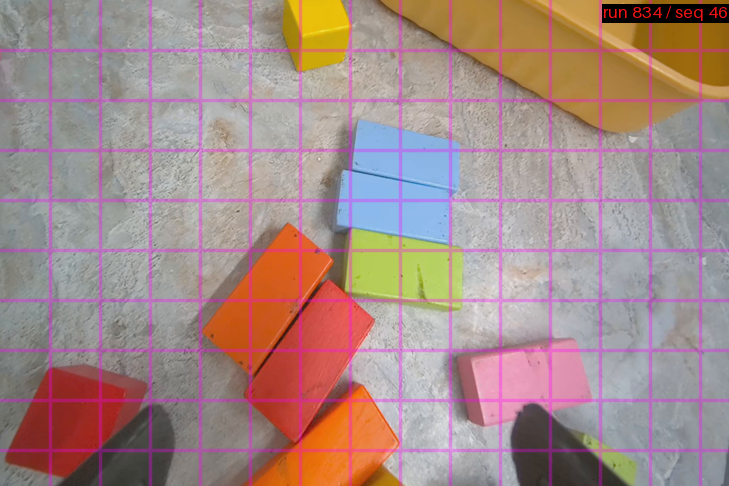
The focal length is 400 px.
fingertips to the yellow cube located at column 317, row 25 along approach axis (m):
0.16
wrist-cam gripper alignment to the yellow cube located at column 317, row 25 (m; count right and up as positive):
[-0.02, 0.07]
